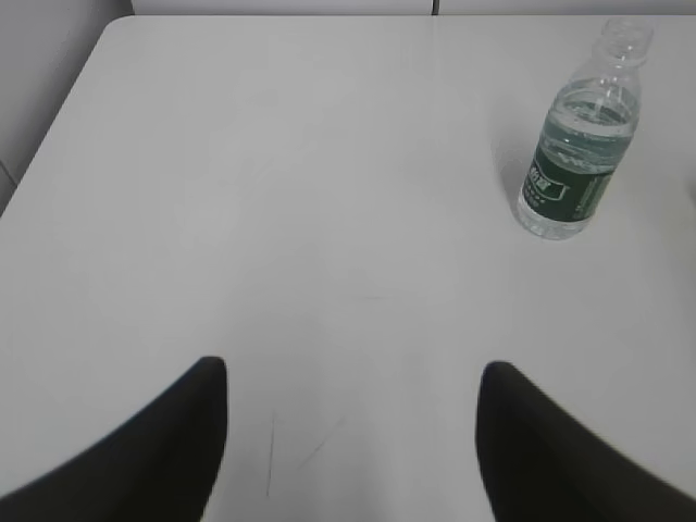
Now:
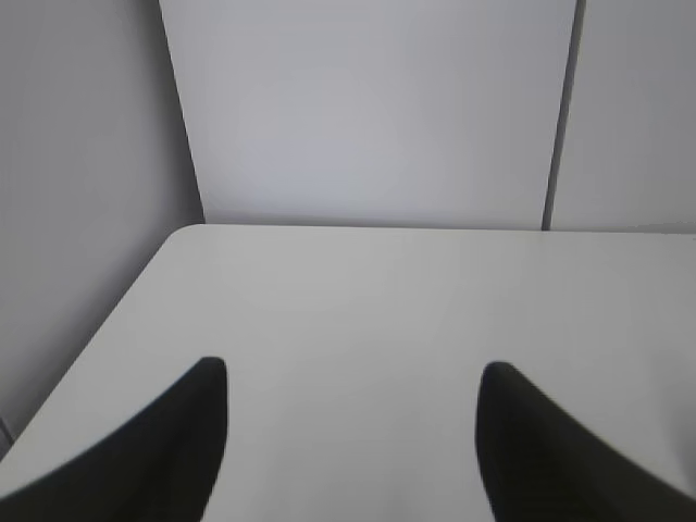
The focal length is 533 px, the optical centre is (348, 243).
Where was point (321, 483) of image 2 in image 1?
[262, 190]
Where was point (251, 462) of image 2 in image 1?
[211, 182]
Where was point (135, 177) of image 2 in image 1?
out of view
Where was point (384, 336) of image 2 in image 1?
[304, 99]
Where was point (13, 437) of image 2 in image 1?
[18, 185]
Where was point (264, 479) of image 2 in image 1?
[222, 191]
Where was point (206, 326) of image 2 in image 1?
[158, 97]
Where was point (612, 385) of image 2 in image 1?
[466, 122]
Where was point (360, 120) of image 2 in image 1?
out of view
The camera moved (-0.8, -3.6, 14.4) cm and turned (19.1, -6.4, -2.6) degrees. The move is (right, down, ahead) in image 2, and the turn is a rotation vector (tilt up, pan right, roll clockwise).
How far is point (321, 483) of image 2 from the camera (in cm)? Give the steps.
Match in image 1: (262, 190)
Lens distortion: small
Corrected for the turn = (262, 190) rotated by (-19.1, 6.4, 2.6) degrees = (320, 367)
Shift in y = 367 - 483 = -116 px
Pixels from centre = 367 - 243 = 124 px
Depth = (focal length * move down - pixels from centre * move ahead) / shift = (533 * (-3.6) - 124 * 14.4) / (-116) = (-1918.8 - 1785.6) / (-116) = -3704.4 / (-116) = 31.9 cm
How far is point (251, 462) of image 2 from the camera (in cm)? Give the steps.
Match in image 1: (211, 182)
Lens distortion: small
Corrected for the turn = (211, 182) rotated by (-19.1, 6.4, 2.6) degrees = (271, 356)
Shift in y = 356 - 462 = -106 px
Pixels from centre = 356 - 243 = 113 px
Depth = (focal length * move down - pixels from centre * move ahead) / shift = (533 * (-3.6) - 113 * 14.4) / (-106) = (-1918.8 - 1627.2) / (-106) = -3546 / (-106) = 33.5 cm
